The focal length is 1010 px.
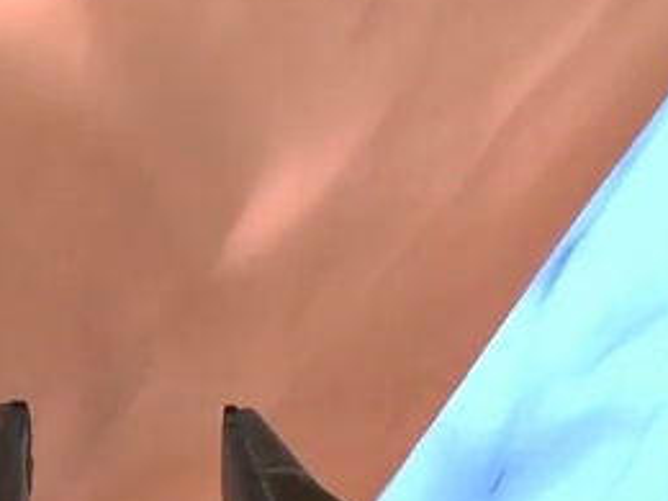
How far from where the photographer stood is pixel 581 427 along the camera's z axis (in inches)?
9.24

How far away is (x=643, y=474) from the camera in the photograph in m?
0.24

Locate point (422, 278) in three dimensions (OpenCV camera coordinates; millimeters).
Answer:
(18, 6, 217)

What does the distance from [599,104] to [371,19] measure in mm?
49

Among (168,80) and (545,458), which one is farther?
(545,458)

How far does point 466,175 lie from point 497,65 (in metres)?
0.02

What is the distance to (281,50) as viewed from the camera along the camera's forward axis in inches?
7.80

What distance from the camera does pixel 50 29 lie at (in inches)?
7.46

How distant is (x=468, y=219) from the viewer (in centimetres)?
21.5

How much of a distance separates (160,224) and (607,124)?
92 millimetres

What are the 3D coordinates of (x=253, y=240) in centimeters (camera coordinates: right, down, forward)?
(-1.7, -0.2, 20.9)

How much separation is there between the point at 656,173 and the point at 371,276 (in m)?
0.06

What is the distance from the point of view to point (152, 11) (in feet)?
0.63

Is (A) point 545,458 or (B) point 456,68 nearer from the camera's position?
(B) point 456,68

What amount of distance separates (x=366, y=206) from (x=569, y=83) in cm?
4.6

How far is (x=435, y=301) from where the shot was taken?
219mm

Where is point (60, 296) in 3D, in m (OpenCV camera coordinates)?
(-0.057, 0.010, 0.206)

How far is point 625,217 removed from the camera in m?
0.22

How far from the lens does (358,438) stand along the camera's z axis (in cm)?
22.7

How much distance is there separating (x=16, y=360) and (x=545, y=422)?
0.387 ft
